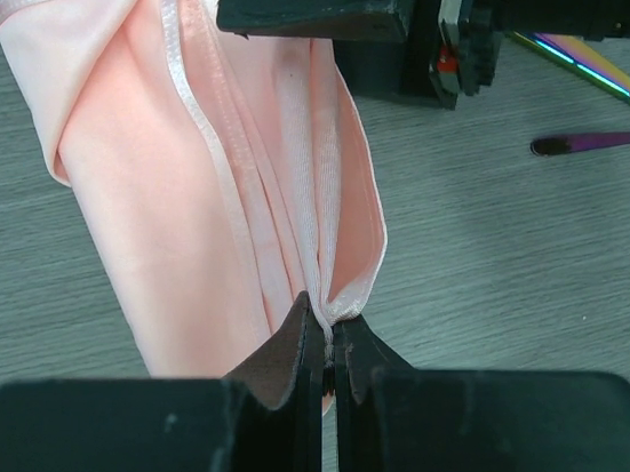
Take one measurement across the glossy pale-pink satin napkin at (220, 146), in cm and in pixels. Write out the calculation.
Real span ≈ 13.1 cm
Edge pixels: (78, 200), (350, 97)
Apparent span = √((350 - 78)² + (200 - 97)²) = 291 px
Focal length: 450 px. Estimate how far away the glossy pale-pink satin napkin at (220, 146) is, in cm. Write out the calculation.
Distance = focal length × real span / apparent span = 450 × 13.1 / 291 = 20.3 cm
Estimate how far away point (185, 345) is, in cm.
20.3
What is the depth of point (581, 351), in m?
0.248
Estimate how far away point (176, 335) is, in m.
0.203
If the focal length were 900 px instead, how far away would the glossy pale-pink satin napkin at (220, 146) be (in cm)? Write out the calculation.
Distance = focal length × real span / apparent span = 900 × 13.1 / 291 = 40.5 cm
